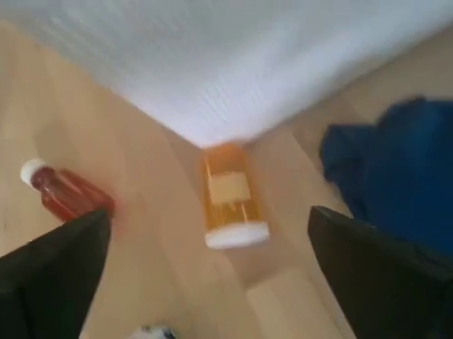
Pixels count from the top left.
1. Reading this image like a line of Arabic text, which would you reach first, the orange vial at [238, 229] or the orange-red bottle at [73, 197]?
the orange vial
2. In image pixel coordinates, with x growing rightward, does the orange-red bottle at [73, 197] have a larger x value than the orange vial?
no
